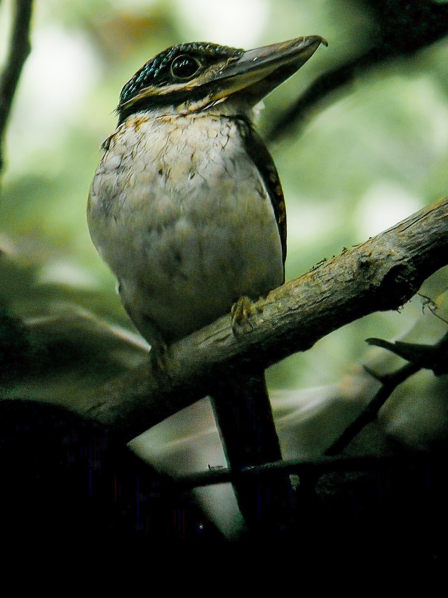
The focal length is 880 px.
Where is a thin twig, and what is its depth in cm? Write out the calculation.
Location: (305, 468)
Endpoints: (173, 480), (444, 456)
Span in pixels = sqrt((444 - 173)^2 + (480 - 456)^2) = 272 px
Physical span: about 11.0 cm
Depth = focal length * physical span / span in pixels = 880 * 11.0 / 272 = 35.6 cm
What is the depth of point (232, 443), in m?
0.37
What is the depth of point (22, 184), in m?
0.40
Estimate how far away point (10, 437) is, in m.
0.35
